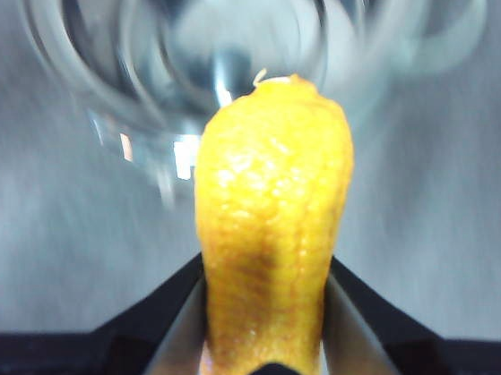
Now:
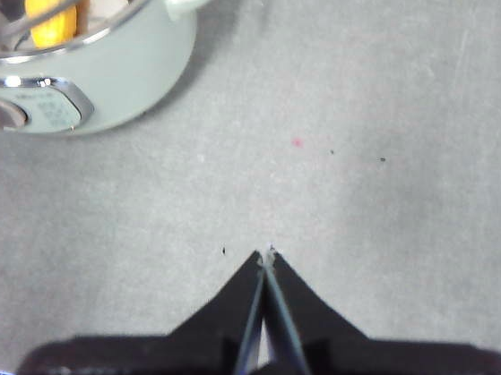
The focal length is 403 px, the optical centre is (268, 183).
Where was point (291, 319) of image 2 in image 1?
on the gripper
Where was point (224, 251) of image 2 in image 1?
hidden
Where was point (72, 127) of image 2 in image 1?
hidden
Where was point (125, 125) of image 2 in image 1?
hidden
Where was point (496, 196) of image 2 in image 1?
out of view
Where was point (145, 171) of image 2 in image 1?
hidden
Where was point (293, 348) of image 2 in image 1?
on the gripper
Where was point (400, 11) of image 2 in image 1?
out of view
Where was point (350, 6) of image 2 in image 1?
out of view
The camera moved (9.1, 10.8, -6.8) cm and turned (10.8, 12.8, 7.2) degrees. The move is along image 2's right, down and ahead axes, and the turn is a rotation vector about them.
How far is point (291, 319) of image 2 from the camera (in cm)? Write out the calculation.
In image 1: it moves with the camera, so can't triangulate
Estimated depth ≈ 8.6 cm
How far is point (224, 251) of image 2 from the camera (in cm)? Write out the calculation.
In image 1: hidden, so can't triangulate
Estimated depth ≈ 37.9 cm
